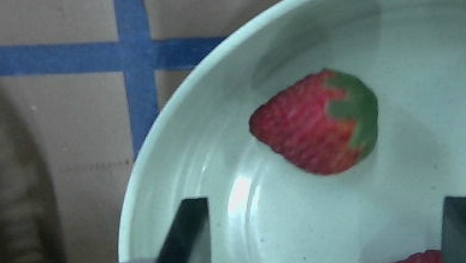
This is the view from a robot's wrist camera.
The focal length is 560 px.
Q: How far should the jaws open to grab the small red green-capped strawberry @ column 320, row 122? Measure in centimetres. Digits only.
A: 3.3
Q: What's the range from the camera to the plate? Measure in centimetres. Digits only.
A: 16.9
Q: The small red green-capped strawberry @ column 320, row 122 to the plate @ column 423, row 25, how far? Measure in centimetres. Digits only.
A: 4.2
